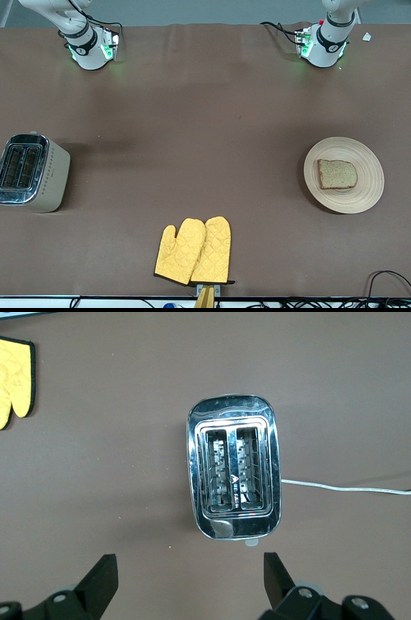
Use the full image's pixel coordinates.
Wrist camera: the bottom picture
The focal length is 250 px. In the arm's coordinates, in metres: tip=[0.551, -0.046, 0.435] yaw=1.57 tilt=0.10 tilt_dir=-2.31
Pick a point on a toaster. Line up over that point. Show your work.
Toaster: at (233, 472)
Going straight down, the gripper lands at: (210, 493)
Gap right in the picture: about 0.039 m
Gap up in the picture: about 0.036 m
Picture right, in the arm's axes = (cos(yaw), sin(yaw)) = (cos(1.57), sin(1.57)) = (0.001, 1.000)
Picture up, in the arm's axes = (-sin(yaw), cos(yaw)) = (-1.000, 0.001)
Move = gap right * picture right + gap up * picture up = 0.039 * (0.001, 1.000) + 0.036 * (-1.000, 0.001) = (-0.036, 0.039) m
New position = tip + move = (0.551, -0.046) + (-0.036, 0.039) = (0.515, -0.007) m
Distance to move = sqrt((-0.036)^2 + 0.039^2) = 0.053 m
Lined up to begin with (within 0.02 m)? 0.053 >= 0.02, so no
